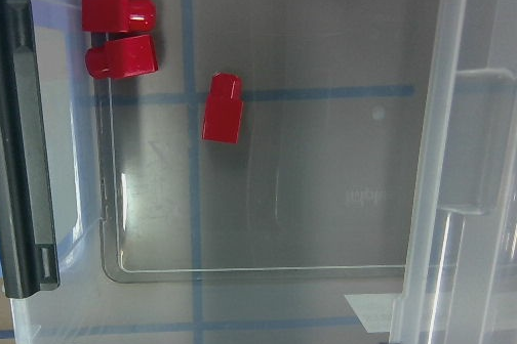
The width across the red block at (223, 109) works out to 32 mm.
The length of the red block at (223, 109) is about 59 mm.
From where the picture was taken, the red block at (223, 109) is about 412 mm away.
